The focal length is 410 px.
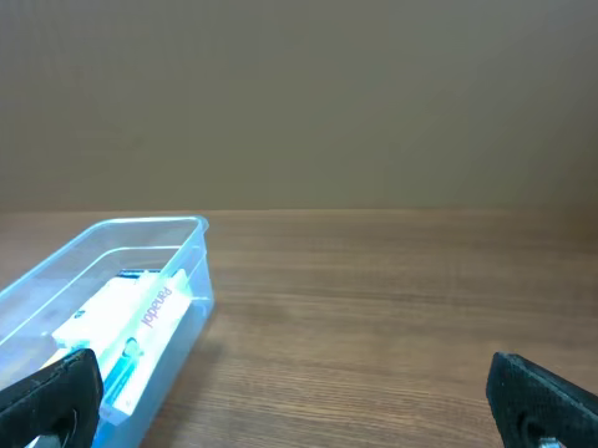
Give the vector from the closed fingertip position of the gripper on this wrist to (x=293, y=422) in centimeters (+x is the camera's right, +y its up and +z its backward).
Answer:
(-0.5, -11.3, -20.5)

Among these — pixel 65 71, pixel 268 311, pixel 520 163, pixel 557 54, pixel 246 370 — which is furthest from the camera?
pixel 65 71

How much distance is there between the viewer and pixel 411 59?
0.52 m

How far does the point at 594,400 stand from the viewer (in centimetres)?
6.8

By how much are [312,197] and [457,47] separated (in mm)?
294

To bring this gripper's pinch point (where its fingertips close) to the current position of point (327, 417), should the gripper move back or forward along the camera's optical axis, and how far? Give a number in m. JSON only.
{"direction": "forward", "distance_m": 0.206}

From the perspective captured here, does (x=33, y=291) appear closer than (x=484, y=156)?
Yes

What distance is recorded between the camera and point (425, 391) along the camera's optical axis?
31.1 centimetres

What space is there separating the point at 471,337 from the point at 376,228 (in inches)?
9.25

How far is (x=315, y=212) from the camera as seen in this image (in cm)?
64.3

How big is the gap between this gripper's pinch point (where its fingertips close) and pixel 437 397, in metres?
0.25

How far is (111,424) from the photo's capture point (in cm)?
26.3

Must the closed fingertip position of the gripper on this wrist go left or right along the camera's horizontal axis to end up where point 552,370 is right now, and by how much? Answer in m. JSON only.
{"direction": "right", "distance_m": 0.199}

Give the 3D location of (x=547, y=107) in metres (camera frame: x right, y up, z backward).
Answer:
(0.321, 0.150, -0.512)

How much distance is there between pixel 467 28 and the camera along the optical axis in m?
0.49

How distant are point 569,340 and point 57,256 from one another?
0.47m

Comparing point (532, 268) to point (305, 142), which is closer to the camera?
point (532, 268)

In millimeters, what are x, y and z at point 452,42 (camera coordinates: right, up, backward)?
(193, 228, -501)

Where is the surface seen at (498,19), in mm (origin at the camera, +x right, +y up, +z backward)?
(241, 246, -477)

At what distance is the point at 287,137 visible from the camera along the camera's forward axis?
0.61 metres

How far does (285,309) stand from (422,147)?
1.024 ft

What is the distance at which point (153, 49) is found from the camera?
1.946 feet

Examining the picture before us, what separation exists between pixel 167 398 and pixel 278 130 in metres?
0.41

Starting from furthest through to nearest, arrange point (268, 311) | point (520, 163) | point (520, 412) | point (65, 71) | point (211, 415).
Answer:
point (65, 71) > point (520, 163) > point (268, 311) > point (211, 415) > point (520, 412)

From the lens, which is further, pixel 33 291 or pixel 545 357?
pixel 33 291

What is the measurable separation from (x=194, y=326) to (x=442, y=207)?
1.313 feet

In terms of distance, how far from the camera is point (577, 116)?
509mm
